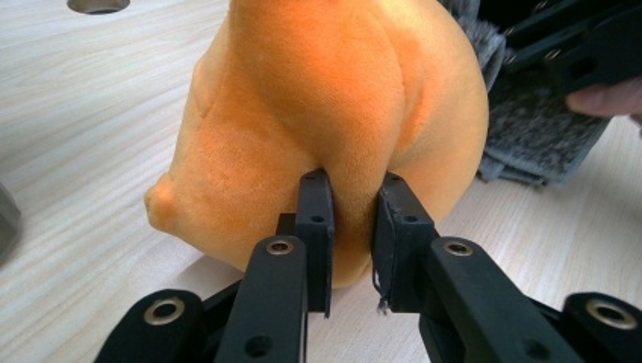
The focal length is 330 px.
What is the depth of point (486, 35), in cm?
15.5
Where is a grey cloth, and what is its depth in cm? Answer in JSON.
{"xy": [542, 138], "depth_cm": 18.3}
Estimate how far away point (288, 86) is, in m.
0.108
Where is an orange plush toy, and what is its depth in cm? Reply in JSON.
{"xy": [338, 83], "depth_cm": 10.0}
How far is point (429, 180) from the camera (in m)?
0.120
